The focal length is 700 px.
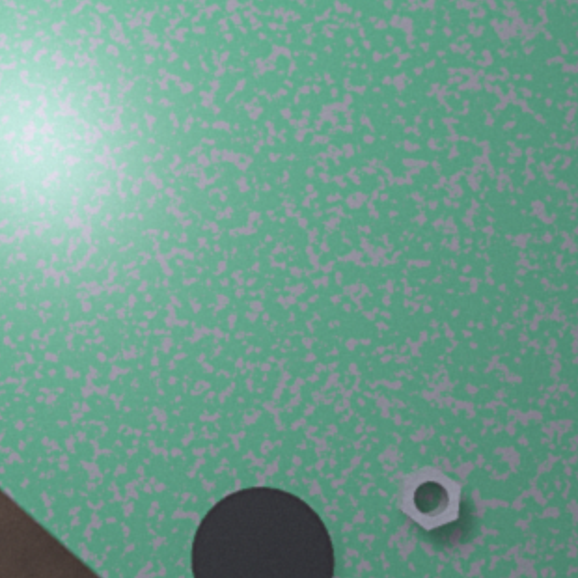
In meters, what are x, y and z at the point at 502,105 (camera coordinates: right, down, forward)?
(0.133, -0.114, 0.482)

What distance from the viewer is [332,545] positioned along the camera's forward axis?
0.423m

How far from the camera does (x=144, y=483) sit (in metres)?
0.424

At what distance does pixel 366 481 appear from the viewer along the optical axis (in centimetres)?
43.1

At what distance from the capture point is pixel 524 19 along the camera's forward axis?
1.621 feet

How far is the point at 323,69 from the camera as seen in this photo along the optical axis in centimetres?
48.2

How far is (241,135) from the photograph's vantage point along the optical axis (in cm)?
47.1

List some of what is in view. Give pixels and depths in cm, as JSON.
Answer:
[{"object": "nut", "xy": [446, 502], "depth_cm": 41.9}, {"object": "coaster", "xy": [261, 560], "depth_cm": 41.5}]

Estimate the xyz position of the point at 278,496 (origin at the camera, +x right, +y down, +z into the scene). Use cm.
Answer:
(-0.6, 12.8, 42.3)

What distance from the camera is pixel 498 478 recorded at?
1.430 ft

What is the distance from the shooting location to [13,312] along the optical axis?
44.2 centimetres
